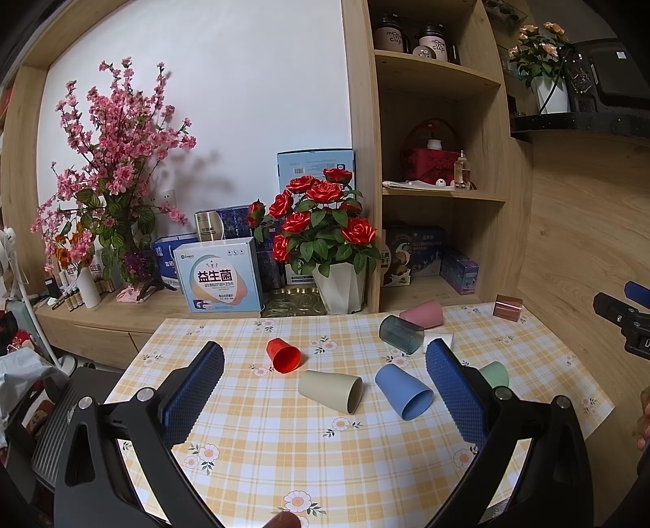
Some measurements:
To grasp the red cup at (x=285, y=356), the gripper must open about 8 cm.
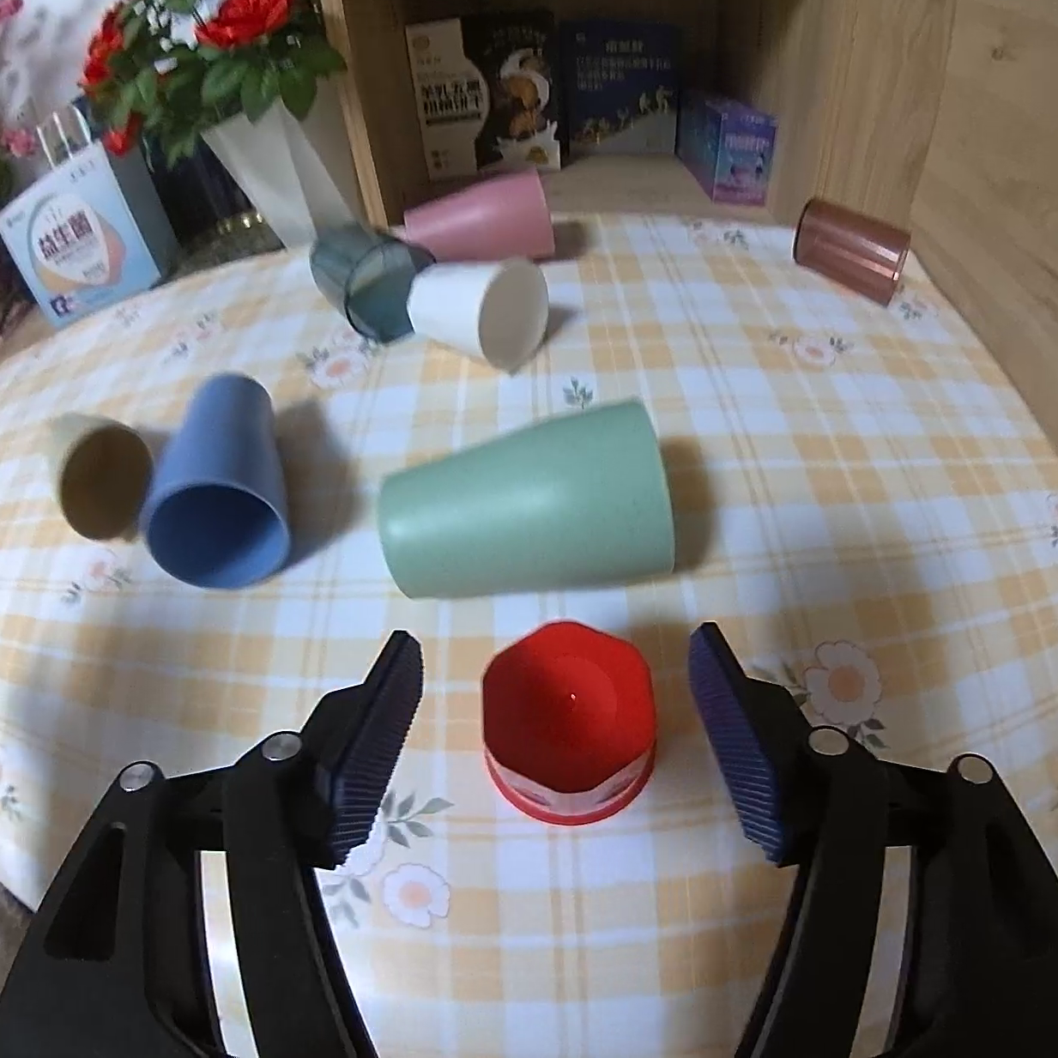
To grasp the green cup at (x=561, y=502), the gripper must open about 6 cm.
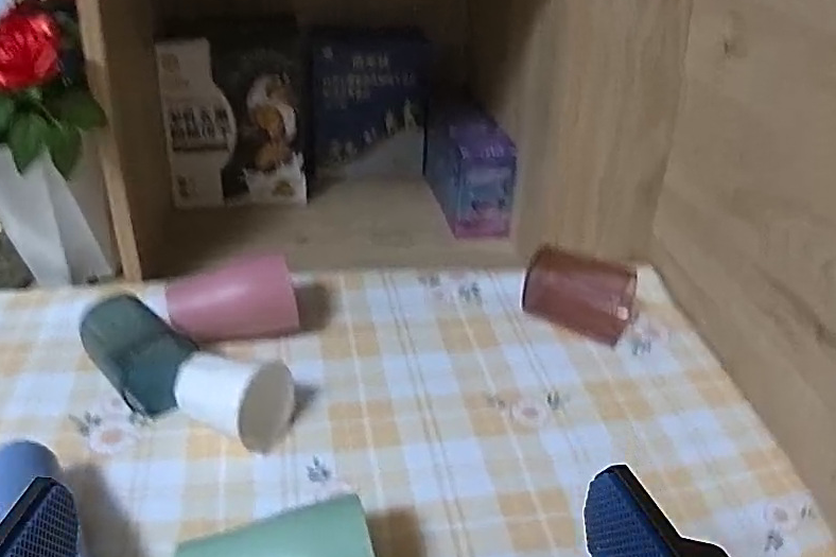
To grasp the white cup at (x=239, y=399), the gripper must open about 5 cm.
